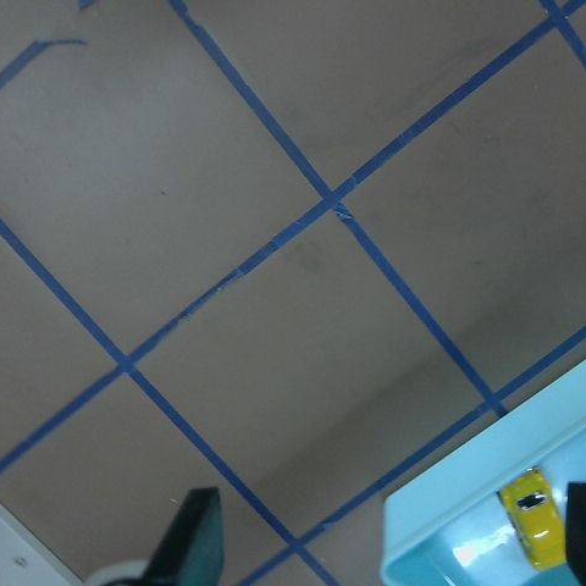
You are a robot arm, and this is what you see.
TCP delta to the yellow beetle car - right: 6 in, down: 7 in, forward: 13 in
